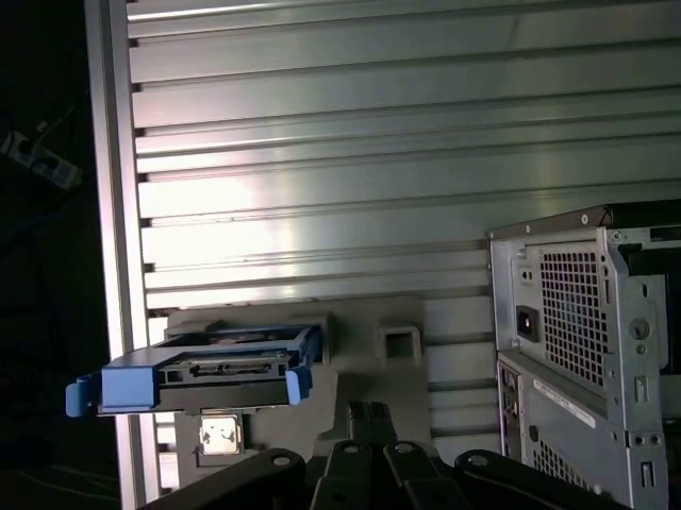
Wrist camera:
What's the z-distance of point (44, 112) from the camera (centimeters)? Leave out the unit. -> 120.5
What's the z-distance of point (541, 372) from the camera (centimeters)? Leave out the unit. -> 28.1
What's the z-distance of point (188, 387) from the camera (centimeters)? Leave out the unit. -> 20.9
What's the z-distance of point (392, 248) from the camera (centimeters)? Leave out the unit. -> 36.1
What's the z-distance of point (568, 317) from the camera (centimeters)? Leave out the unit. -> 25.9
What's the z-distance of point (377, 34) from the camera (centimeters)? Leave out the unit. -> 36.0
